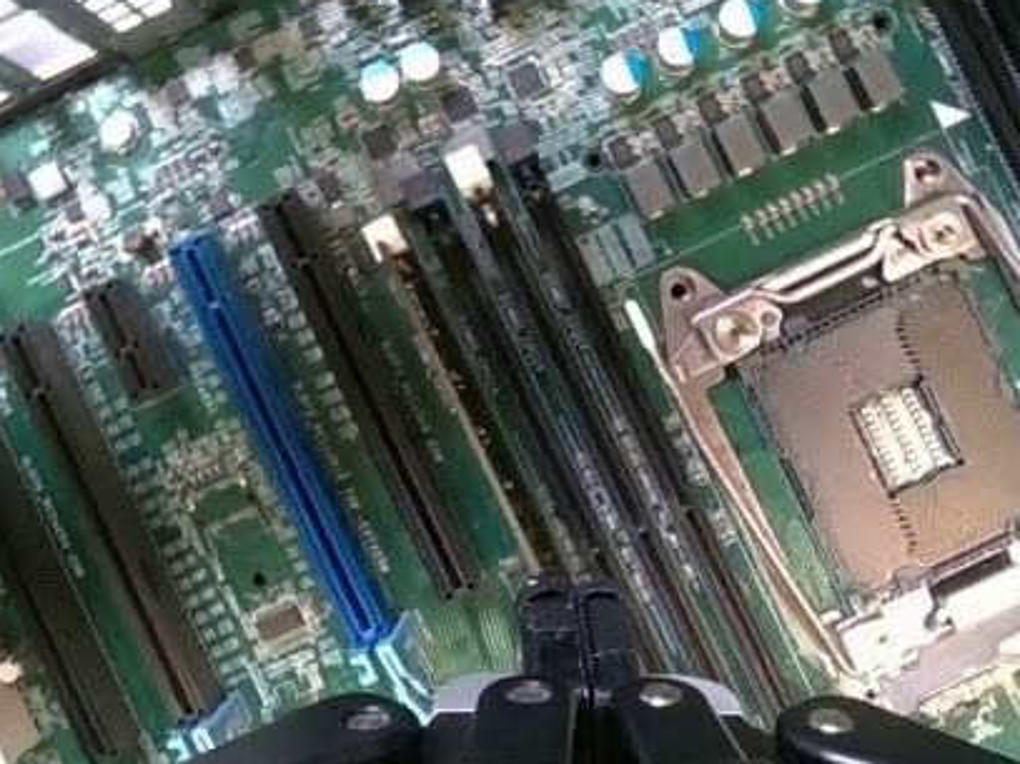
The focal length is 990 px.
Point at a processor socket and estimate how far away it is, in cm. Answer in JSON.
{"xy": [900, 427], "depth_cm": 20.2}
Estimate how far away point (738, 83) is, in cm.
20.5
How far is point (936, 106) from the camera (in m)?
0.203
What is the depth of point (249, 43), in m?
0.210
